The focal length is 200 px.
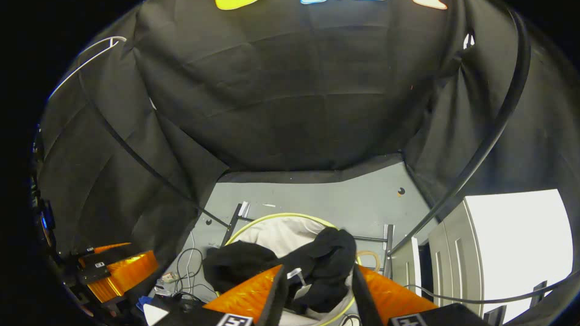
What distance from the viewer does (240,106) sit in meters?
0.882

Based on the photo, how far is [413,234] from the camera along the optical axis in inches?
17.36

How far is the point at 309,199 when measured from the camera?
1.128 metres

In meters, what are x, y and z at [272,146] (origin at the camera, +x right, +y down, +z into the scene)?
(-0.095, -0.102, 1.058)

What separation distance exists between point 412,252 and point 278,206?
82.3cm

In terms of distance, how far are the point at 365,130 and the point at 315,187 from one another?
0.486 m

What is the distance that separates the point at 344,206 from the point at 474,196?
78.0 centimetres

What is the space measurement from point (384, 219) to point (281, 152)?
70.0 cm

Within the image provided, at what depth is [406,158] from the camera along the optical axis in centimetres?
111.4

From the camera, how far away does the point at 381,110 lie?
83.2cm

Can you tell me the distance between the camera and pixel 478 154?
18.1 centimetres

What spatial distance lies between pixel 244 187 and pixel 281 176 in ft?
0.877

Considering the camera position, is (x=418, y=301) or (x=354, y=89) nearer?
(x=418, y=301)

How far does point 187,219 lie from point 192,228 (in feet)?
0.261

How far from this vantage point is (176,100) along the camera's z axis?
0.839 meters

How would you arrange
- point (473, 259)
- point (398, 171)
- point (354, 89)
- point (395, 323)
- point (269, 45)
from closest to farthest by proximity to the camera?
point (395, 323) < point (473, 259) < point (269, 45) < point (354, 89) < point (398, 171)

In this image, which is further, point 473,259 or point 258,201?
point 258,201

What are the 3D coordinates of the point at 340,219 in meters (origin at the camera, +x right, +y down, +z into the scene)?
(0.269, 0.343, 0.978)

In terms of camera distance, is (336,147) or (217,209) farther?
(217,209)

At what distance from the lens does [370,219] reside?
929mm

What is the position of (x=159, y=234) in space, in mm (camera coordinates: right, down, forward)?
(-900, 484, 1012)

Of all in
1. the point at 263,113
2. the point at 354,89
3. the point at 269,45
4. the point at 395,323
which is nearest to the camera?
the point at 395,323

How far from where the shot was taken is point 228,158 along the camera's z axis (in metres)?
1.161
